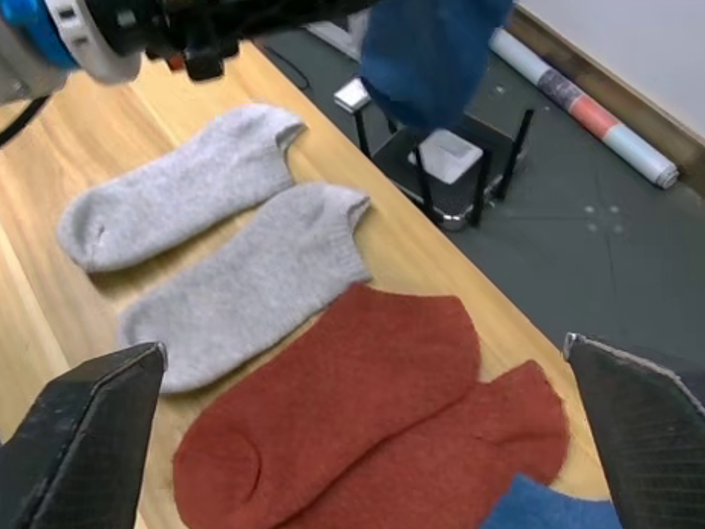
So how far away from us is pixel 61,181 in this picture?
~17.1 inches
Give me the depth of pixel 479,514.
~11.6 inches
Pixel 213,223 — depth?
~15.6 inches
Quick one: how much further out is pixel 656,142 than pixel 376,243?
~33.6 inches
Find the distance between pixel 227,379 and the camera.
~13.6 inches
At what distance from the camera does pixel 190,243 appear?
~15.6 inches
